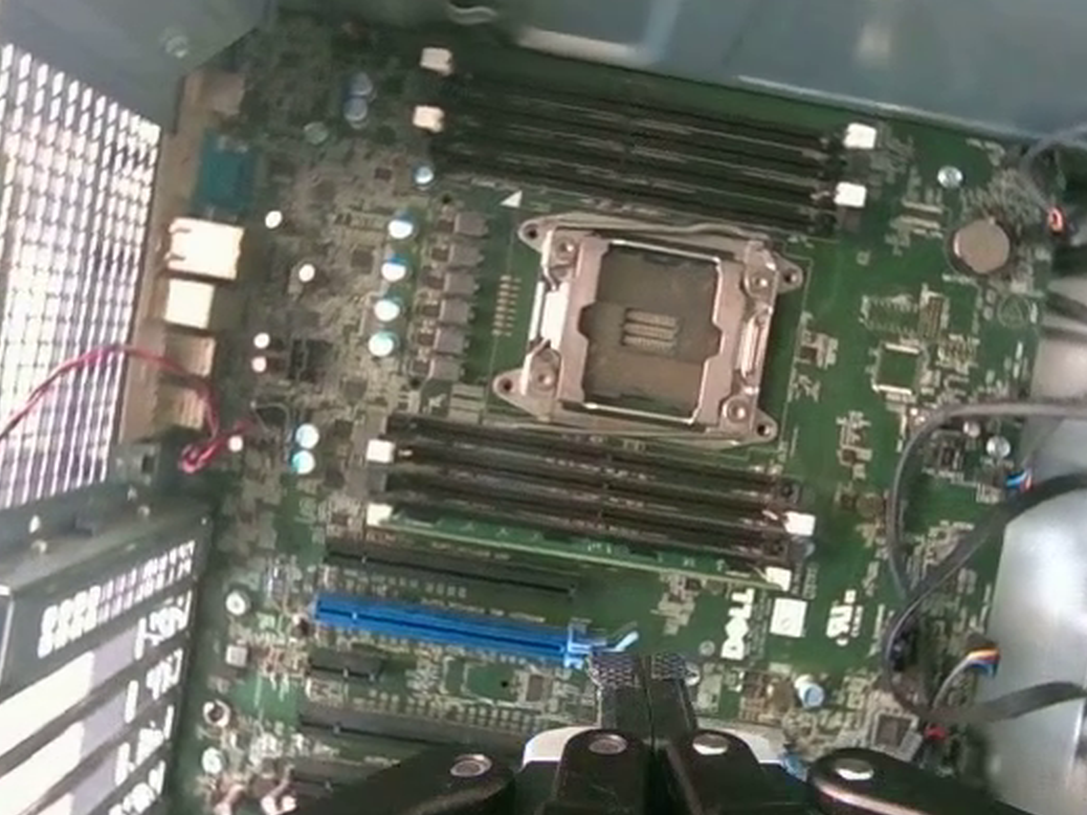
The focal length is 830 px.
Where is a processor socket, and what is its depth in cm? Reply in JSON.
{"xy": [654, 315], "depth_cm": 30.0}
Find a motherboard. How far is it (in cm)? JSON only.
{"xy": [585, 355], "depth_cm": 29.5}
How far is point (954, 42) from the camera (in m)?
0.24
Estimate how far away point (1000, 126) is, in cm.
29.6
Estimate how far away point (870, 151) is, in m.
0.30
